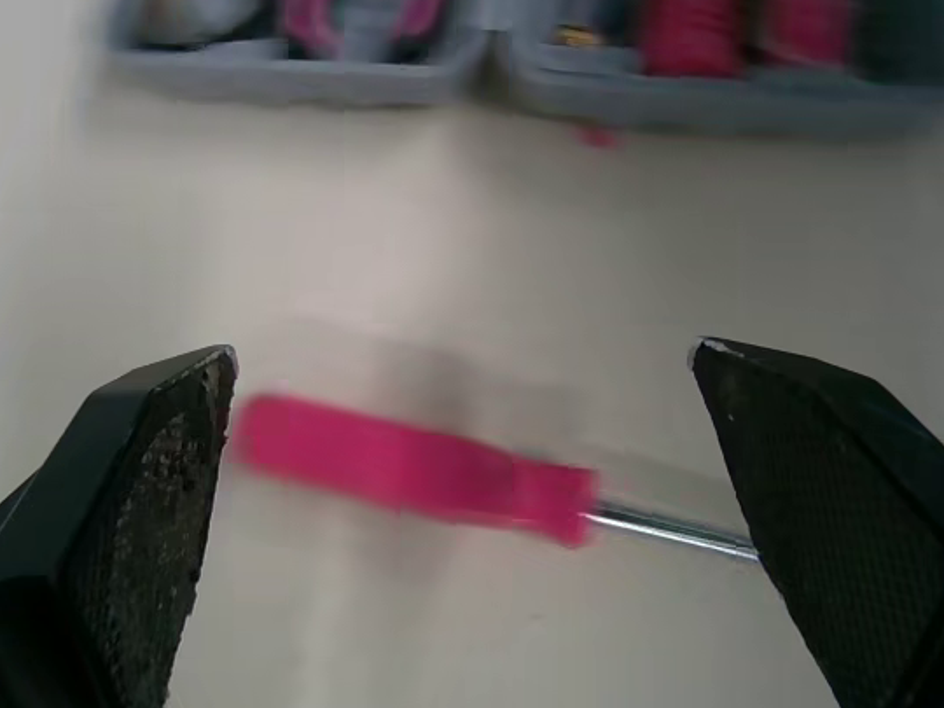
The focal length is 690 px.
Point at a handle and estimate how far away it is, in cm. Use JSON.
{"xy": [411, 471], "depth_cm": 15.8}
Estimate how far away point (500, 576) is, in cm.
15.3
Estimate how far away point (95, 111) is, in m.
0.203
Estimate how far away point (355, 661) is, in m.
0.151
